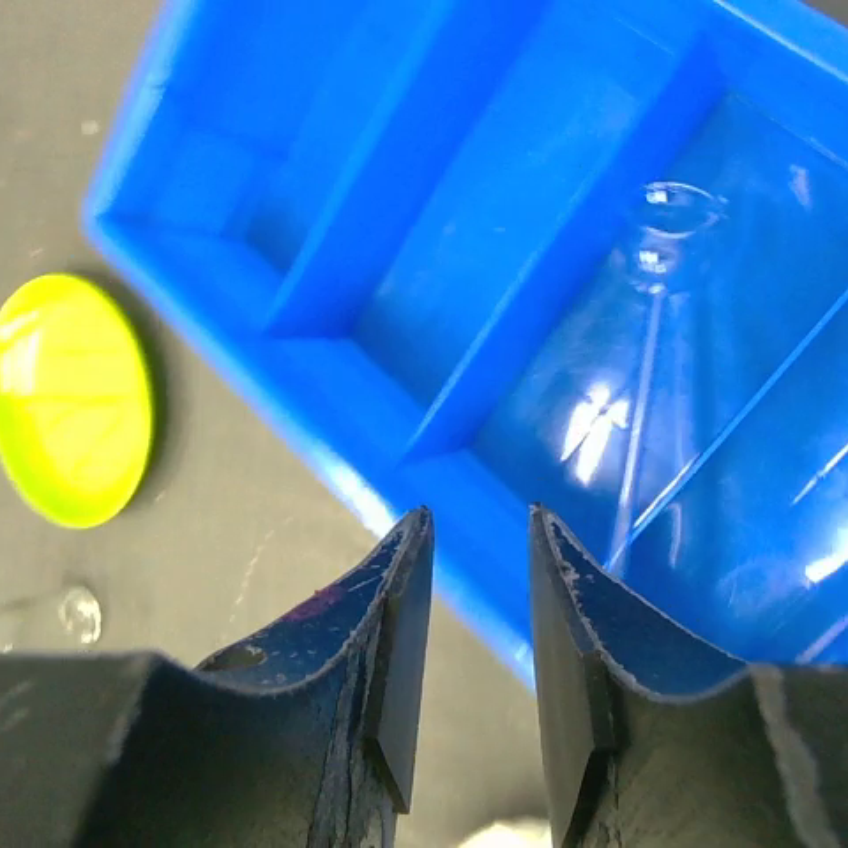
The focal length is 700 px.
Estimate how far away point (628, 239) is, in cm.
27.7
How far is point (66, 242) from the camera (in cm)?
42.3
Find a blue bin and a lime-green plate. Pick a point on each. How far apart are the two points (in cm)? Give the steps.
Blue bin: pixel (366, 195), depth ≈ 27.5 cm
Lime-green plate: pixel (68, 389), depth ≈ 42.8 cm
Offset across the image ≈ 22.7 cm
Depth offset = 42.8 − 27.5 = 15.3 cm
Straight-line distance = √(offset across the image² + depth offset²) = √(22.7² + 15.3²) = 27.4 cm
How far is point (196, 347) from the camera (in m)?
0.39
